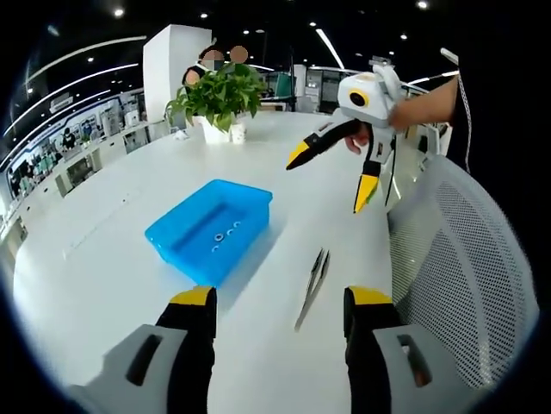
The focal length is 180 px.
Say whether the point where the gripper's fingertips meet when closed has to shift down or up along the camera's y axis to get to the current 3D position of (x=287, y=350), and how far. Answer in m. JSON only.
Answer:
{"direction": "down", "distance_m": 0.085}

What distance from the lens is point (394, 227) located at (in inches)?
12.12

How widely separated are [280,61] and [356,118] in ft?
5.69

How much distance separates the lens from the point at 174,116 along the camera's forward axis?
553mm

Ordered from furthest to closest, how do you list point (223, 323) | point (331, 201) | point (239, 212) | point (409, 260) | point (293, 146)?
1. point (293, 146)
2. point (331, 201)
3. point (239, 212)
4. point (409, 260)
5. point (223, 323)

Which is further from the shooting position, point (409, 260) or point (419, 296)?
point (409, 260)

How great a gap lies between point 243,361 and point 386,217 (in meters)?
0.34

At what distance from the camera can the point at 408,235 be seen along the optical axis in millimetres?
264

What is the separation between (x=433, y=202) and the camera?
0.23 m

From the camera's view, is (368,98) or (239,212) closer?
(368,98)

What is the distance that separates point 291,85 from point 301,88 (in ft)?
14.69

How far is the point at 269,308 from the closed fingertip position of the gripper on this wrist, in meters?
0.09

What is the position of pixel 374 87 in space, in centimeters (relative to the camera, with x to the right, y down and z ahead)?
(11.5, -14.3, 16.0)

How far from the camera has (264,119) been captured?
3.924ft

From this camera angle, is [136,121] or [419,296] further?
[136,121]

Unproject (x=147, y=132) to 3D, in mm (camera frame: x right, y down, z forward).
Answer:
(-2933, -1674, 3023)

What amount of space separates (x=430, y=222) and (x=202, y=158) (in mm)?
636

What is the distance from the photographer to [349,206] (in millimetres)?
342

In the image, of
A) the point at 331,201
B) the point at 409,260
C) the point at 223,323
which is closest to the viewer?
the point at 223,323

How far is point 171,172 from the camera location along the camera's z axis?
0.47 meters

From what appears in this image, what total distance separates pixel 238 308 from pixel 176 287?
0.09 m

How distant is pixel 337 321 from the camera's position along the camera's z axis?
0.17 metres

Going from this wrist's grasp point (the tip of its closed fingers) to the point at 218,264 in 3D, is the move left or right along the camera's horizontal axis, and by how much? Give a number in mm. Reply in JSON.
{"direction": "left", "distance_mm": 72}

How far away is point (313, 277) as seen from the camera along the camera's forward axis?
21.7 cm

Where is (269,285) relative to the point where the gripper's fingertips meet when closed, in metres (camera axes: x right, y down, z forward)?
(-0.015, 0.037, 0.091)

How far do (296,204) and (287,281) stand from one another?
6.57 inches

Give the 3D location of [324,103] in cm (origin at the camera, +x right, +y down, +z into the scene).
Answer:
(149.6, -339.8, 515.4)
